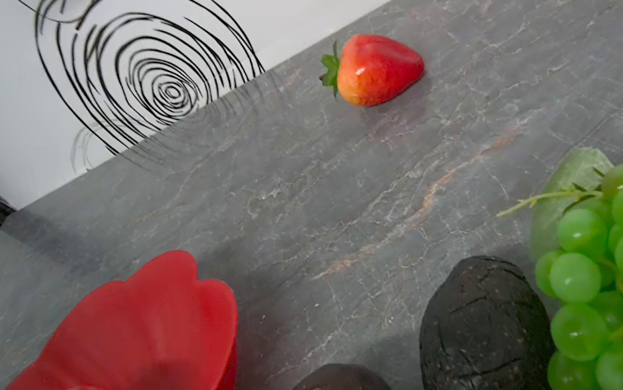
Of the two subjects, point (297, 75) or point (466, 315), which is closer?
point (466, 315)

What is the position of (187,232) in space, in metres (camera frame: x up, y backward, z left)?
(-0.035, -0.472, 0.117)

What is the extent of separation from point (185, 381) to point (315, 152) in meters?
0.201

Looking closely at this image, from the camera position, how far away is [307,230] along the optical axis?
36.2cm

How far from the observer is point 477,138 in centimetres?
30.4

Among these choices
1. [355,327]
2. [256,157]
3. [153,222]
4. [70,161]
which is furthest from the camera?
[70,161]

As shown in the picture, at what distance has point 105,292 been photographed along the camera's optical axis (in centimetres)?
38.6

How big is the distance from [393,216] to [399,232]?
0.015 meters

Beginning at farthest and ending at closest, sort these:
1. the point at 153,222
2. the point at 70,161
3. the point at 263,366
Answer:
the point at 70,161 → the point at 153,222 → the point at 263,366

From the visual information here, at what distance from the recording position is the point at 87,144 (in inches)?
31.82

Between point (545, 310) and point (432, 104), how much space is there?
0.207 metres

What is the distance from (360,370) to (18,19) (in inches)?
26.83

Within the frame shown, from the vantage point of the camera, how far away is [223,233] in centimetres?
43.1

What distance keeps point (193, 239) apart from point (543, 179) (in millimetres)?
326

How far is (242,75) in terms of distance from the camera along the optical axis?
26.28 inches

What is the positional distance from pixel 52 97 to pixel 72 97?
0.029 m

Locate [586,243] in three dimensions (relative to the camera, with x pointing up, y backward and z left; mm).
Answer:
(-18, -164, -110)

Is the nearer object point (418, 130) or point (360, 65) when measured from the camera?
point (418, 130)

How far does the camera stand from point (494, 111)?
310 millimetres

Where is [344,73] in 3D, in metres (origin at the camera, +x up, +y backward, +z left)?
(0.096, -0.384, -0.030)

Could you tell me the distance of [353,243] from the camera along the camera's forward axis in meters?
0.320

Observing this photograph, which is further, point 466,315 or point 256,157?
point 256,157

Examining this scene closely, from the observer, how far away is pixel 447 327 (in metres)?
0.180
